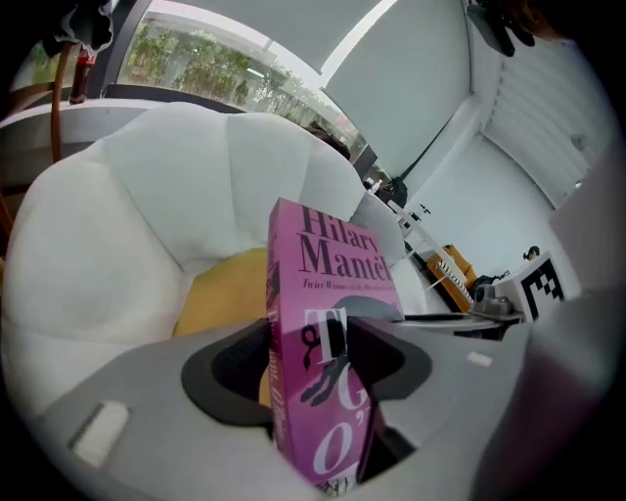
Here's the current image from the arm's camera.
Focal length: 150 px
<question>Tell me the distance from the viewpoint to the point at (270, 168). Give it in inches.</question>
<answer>Roughly 12.6 in from the viewpoint.</answer>
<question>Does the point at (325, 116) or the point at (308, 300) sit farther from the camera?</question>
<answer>The point at (325, 116) is the more distant one.</answer>
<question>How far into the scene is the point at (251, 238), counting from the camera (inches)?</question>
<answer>13.1 in.</answer>
